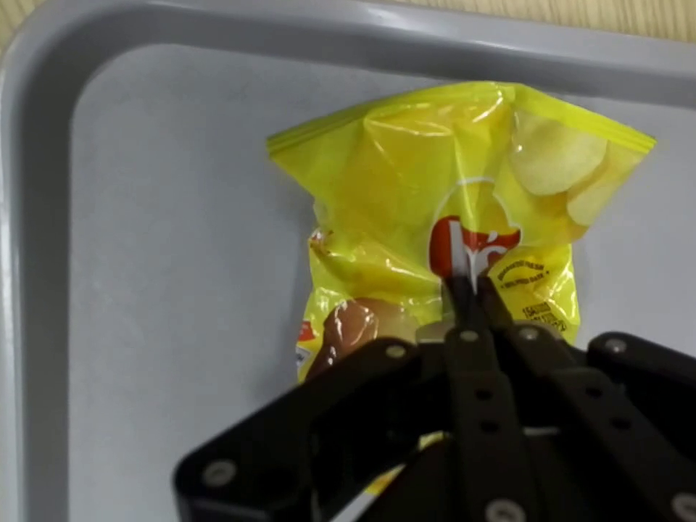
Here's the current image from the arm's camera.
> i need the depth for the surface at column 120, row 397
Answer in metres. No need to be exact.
0.22 m
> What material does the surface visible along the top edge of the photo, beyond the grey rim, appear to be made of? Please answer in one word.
Wood
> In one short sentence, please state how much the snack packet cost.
The price of the packet cannot be determined from this photo.
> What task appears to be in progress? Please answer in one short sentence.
A gripper appears to be grasping a yellow bag of chips on a grey tray.
